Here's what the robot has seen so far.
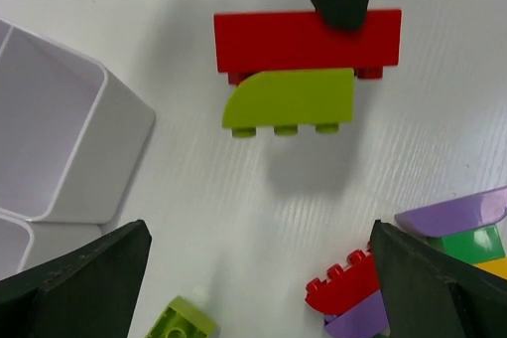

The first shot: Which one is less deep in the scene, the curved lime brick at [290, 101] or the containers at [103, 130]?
The curved lime brick
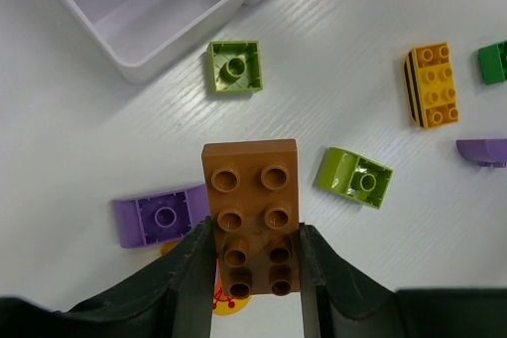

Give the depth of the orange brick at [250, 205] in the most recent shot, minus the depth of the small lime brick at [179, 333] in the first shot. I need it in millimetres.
-107 millimetres
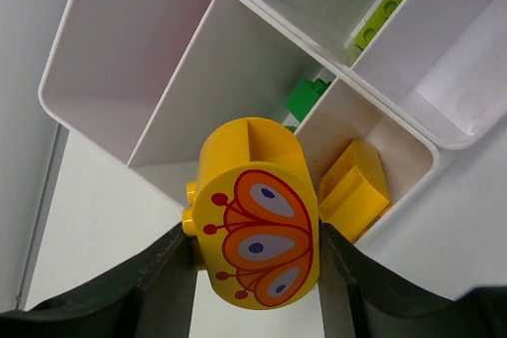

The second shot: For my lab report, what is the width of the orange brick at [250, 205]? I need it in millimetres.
30 millimetres
